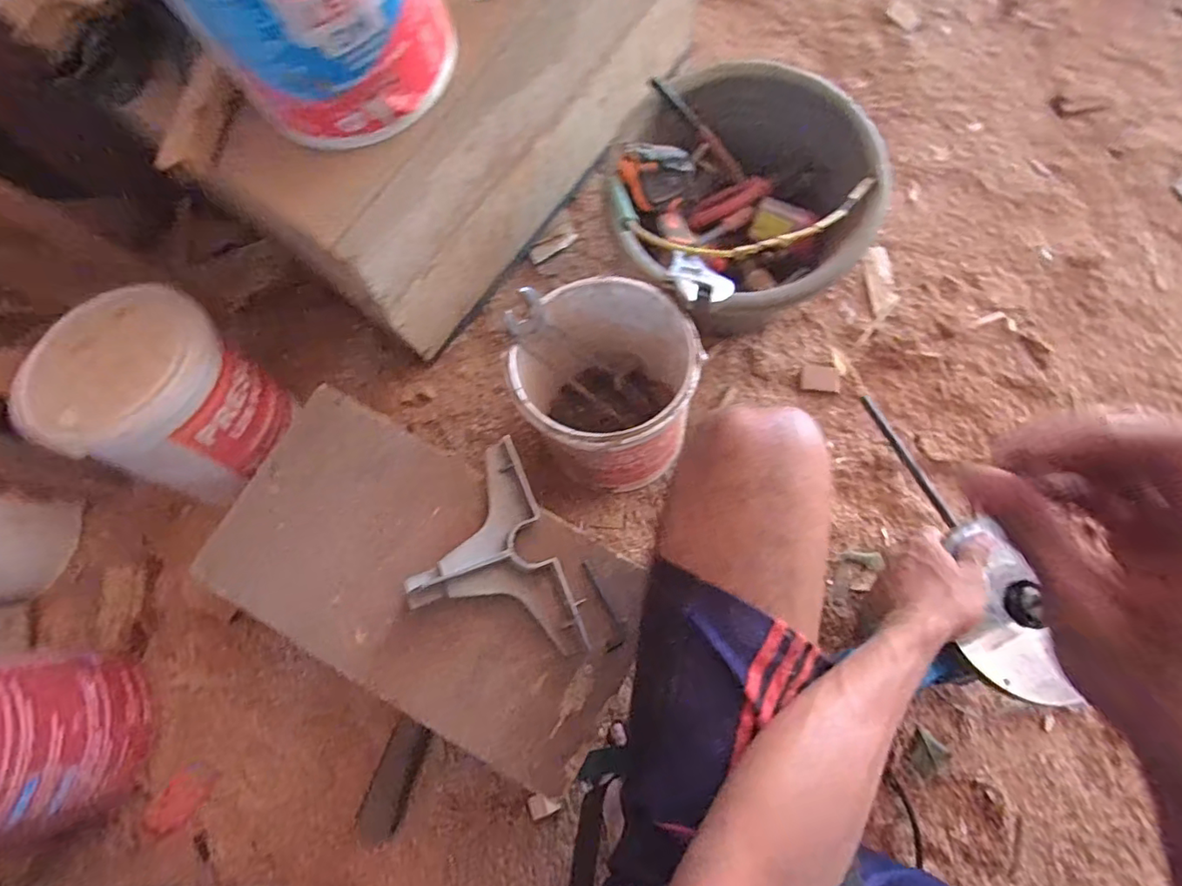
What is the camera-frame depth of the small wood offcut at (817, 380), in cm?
70.0
